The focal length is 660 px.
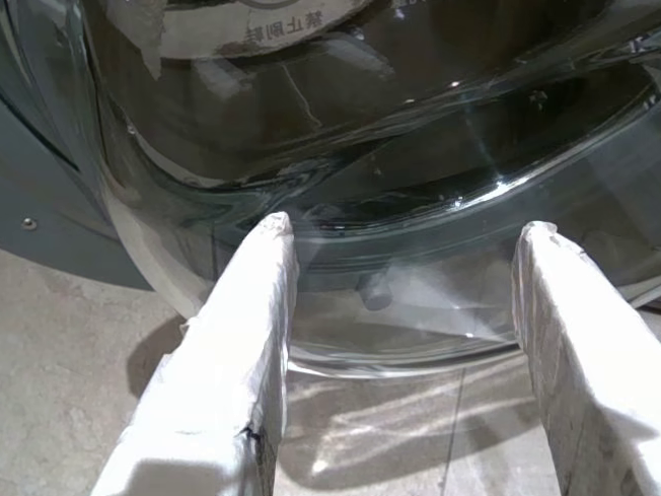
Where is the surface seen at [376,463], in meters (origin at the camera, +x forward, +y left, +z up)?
(0.740, -0.051, -0.245)

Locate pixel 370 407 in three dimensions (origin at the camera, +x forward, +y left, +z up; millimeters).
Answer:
(775, -46, -189)

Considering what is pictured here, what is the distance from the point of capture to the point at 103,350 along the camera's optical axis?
82.7 cm

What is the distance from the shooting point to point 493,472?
732 millimetres

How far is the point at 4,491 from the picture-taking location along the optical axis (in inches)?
28.98

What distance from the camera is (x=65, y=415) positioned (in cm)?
78.2

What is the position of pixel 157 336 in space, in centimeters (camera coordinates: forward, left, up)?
(83.6, 21.9, -11.2)

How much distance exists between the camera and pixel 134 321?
847 mm

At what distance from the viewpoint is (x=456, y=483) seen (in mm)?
726

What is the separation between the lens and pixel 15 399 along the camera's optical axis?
794 mm

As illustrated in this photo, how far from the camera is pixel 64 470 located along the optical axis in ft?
2.46

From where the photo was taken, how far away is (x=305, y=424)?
2.507 feet
